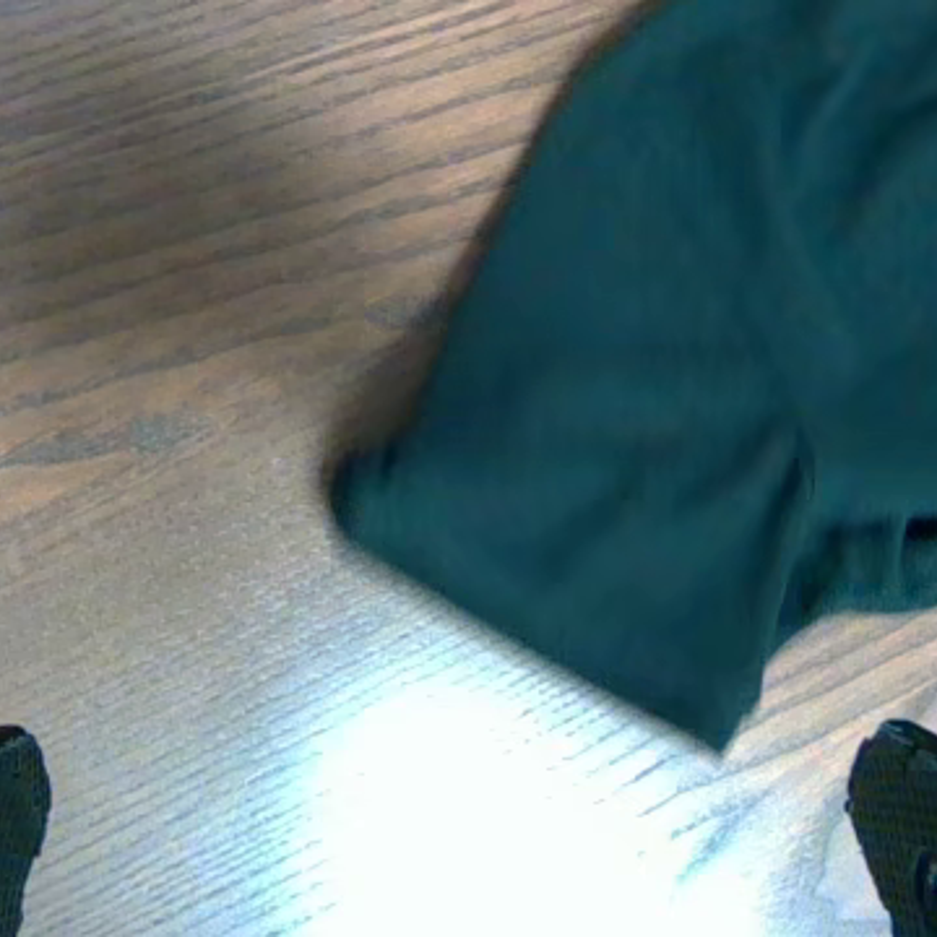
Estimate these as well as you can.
To grab the black garment at 860,363, do I steer left or right? Reply in plain English.
For the black garment at 860,363, it's right.
How far forward of the tool tip is the black garment at 860,363, along the tool axis? Reply in plain English.
Around 204 millimetres to go.
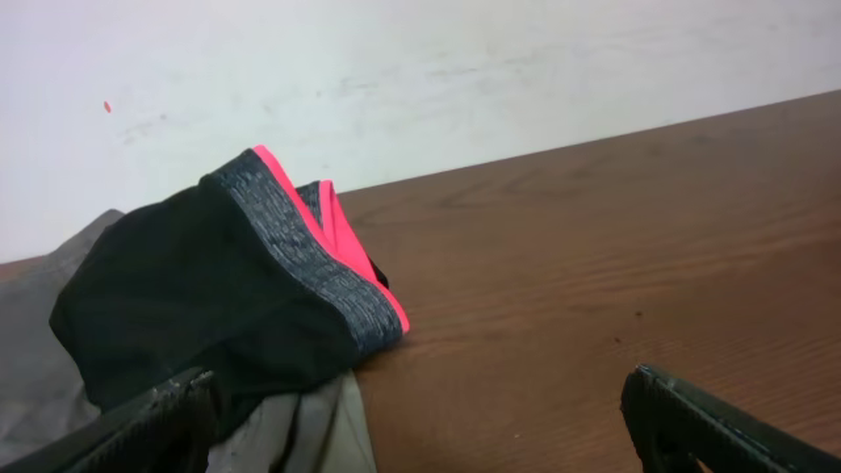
To grab the smaller black garment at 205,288, do I steer left or right? Reply in plain English.
For the smaller black garment, it's left.
How far forward of the tool tip is the smaller black garment, along the tool axis? Reply in plain English.
Around 144 millimetres to go.
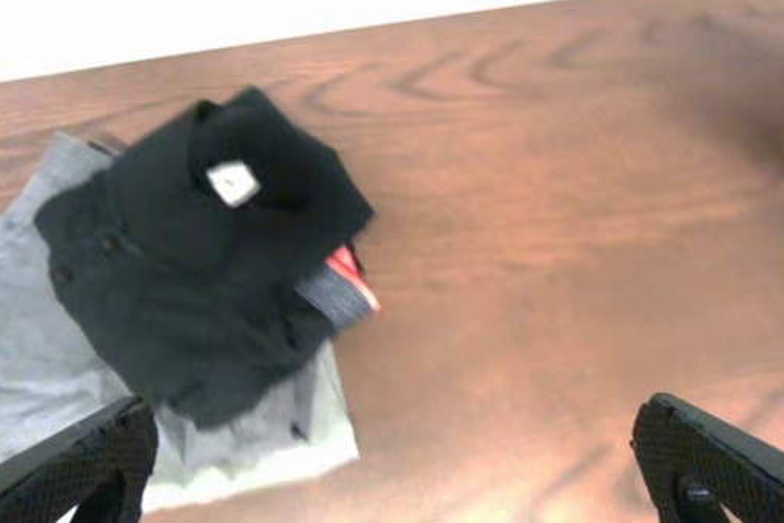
To grab the fabric at 27,377, do I steer left or right? Reply in plain English.
For the fabric at 27,377, it's left.
How far forward of the tool tip is the fabric at 27,377, along the tool axis? Reply in plain English.
Around 216 millimetres to go.
